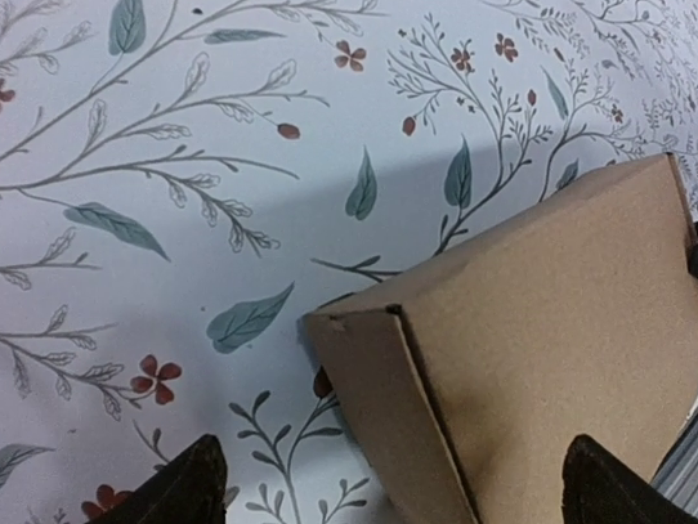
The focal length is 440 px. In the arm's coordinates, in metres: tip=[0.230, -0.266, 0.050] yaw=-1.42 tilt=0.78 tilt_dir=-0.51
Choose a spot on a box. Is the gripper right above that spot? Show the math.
Box: pixel (554, 328)
Going straight down, the gripper lands at: (316, 418)
Gap right in the picture ~ 0.052 m
Gap up in the picture ~ 0.031 m
Picture right, in the arm's axes = (cos(yaw), sin(yaw)) = (cos(-1.42), sin(-1.42)) = (0.150, -0.989)
Picture up, in the arm's axes = (-sin(yaw), cos(yaw)) = (0.989, 0.150)
Move = gap right * picture right + gap up * picture up = 0.052 * (0.150, -0.989) + 0.031 * (0.989, 0.150) = (0.038, -0.047) m
Target = tip + move = (0.230, -0.266) + (0.038, -0.047) = (0.268, -0.313) m
Distance to move = sqrt(0.038**2 + (-0.047)**2) = 0.060 m
Lined up (within 0.02 m)? 0.060 >= 0.02, so no
